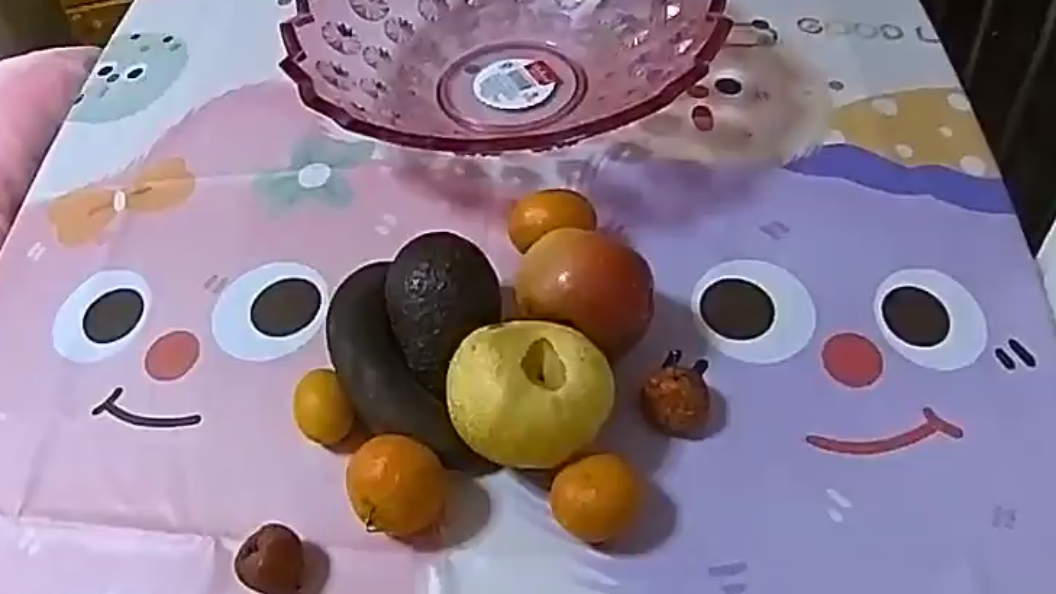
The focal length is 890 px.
From the dark avocado @ column 438, row 280 to the pink scalloped plastic bowl @ column 501, row 31: what is the 3D move in camera-relative left/right, up/down and forward/back? In cm, please. Round it. 4 centimeters to the right, then 21 centimeters up, then 17 centimeters forward
Is the red apple slimmer than 8 centimeters? Reply YES or NO. YES
Would you say the pink scalloped plastic bowl @ column 501, row 31 is closer to the viewer than the red apple, or farther from the viewer? Farther
To put the red apple at the pink scalloped plastic bowl @ column 501, row 31, which way in the frame must it move? Answer with up or down. Up
